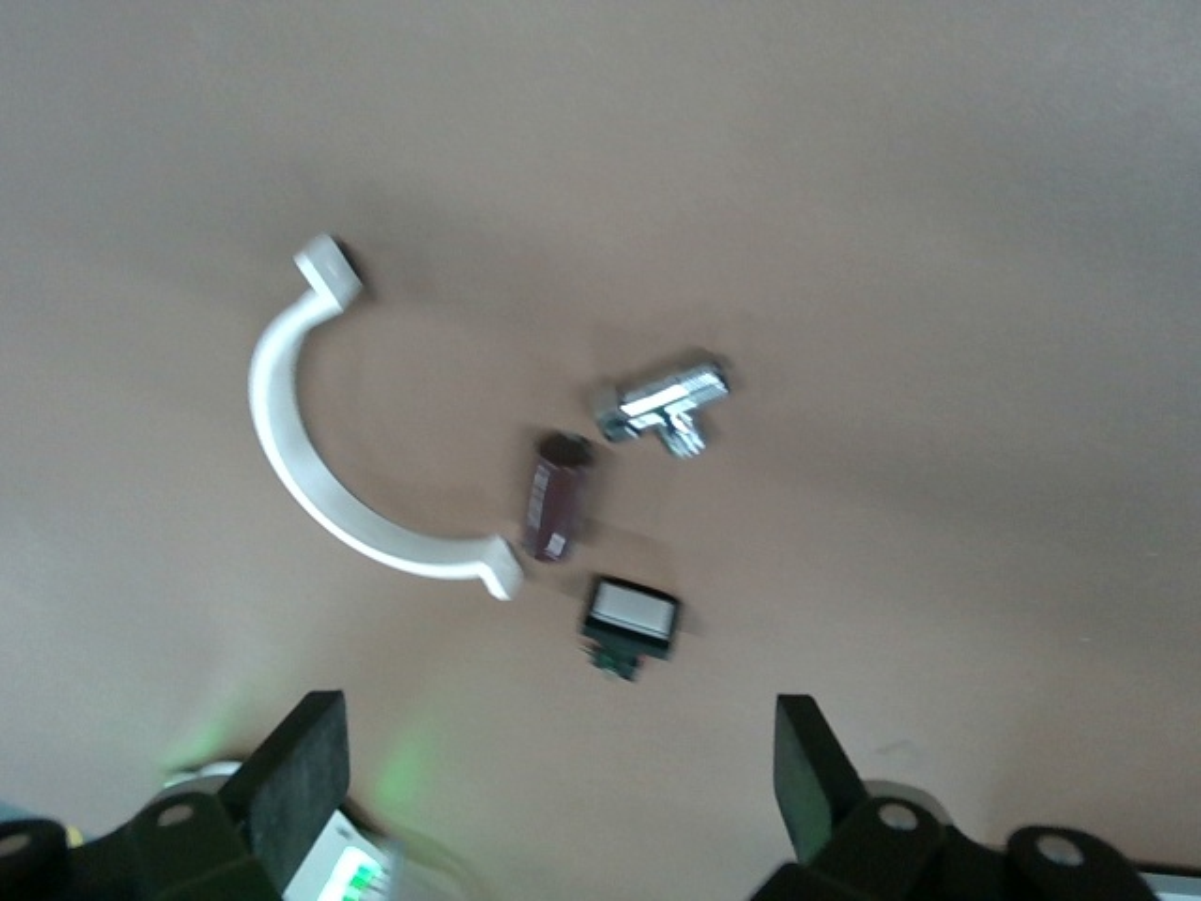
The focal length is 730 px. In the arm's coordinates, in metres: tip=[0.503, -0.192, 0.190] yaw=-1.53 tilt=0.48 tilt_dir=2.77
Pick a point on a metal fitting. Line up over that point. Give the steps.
Metal fitting: pixel (663, 402)
Spot straight below the gripper: (663, 397)
Offset right in the picture ~ 0.000 m
Offset up in the picture ~ -0.002 m
Picture right, in the arm's axes = (cos(yaw), sin(yaw)) = (cos(-1.53), sin(-1.53)) = (0.041, -0.999)
Picture up, in the arm's axes = (-sin(yaw), cos(yaw)) = (0.999, 0.041)
Move = offset right * picture right + offset up * picture up = 0.000 * (0.041, -0.999) + (-0.002) * (0.999, 0.041) = (-0.002, 0.000) m
Target = tip + move = (0.503, -0.192) + (-0.002, 0.000) = (0.501, -0.192) m
Length of the move = sqrt((-0.002)**2 + 0.000**2) = 0.002 m
Lined up before moving (within 0.02 m)? 0.002 < 0.02, so yes
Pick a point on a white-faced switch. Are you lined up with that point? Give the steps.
White-faced switch: pixel (631, 624)
Spot straight below the gripper: (663, 397)
Offset right in the picture ~ -0.013 m
Offset up in the picture ~ -0.130 m
Picture right, in the arm's axes = (cos(yaw), sin(yaw)) = (cos(-1.53), sin(-1.53)) = (0.041, -0.999)
Picture up, in the arm's axes = (-sin(yaw), cos(yaw)) = (0.999, 0.041)
Move = offset right * picture right + offset up * picture up = -0.013 * (0.041, -0.999) + (-0.130) * (0.999, 0.041) = (-0.130, 0.008) m
Target = tip + move = (0.503, -0.192) + (-0.130, 0.008) = (0.373, -0.184) m
Length of the move = sqrt((-0.130)**2 + 0.008**2) = 0.130 m
Lined up (within 0.02 m)? 0.130 >= 0.02, so no
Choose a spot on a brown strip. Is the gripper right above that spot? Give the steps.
Brown strip: pixel (556, 494)
Spot straight below the gripper: (663, 397)
Offset right in the picture ~ -0.049 m
Offset up in the picture ~ -0.052 m
Picture right, in the arm's axes = (cos(yaw), sin(yaw)) = (cos(-1.53), sin(-1.53)) = (0.041, -0.999)
Picture up, in the arm's axes = (-sin(yaw), cos(yaw)) = (0.999, 0.041)
Move = offset right * picture right + offset up * picture up = -0.049 * (0.041, -0.999) + (-0.052) * (0.999, 0.041) = (-0.054, 0.047) m
Target = tip + move = (0.503, -0.192) + (-0.054, 0.047) = (0.449, -0.145) m
Length of the move = sqrt((-0.054)**2 + 0.047**2) = 0.072 m
Lined up (within 0.02 m)? 0.072 >= 0.02, so no
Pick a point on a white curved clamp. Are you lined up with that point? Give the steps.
White curved clamp: pixel (314, 477)
Spot straight below the gripper: (663, 397)
Offset right in the picture ~ -0.190 m
Offset up in the picture ~ -0.066 m
Picture right, in the arm's axes = (cos(yaw), sin(yaw)) = (cos(-1.53), sin(-1.53)) = (0.041, -0.999)
Picture up, in the arm's axes = (-sin(yaw), cos(yaw)) = (0.999, 0.041)
Move = offset right * picture right + offset up * picture up = -0.190 * (0.041, -0.999) + (-0.066) * (0.999, 0.041) = (-0.074, 0.187) m
Target = tip + move = (0.503, -0.192) + (-0.074, 0.187) = (0.429, -0.005) m
Length of the move = sqrt((-0.074)**2 + 0.187**2) = 0.201 m
Lined up (within 0.02 m)? 0.201 >= 0.02, so no
